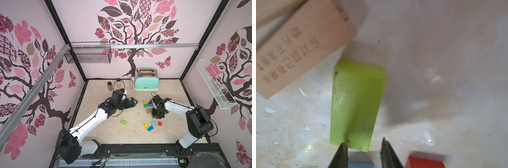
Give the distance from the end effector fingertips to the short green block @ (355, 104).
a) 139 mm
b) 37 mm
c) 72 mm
b
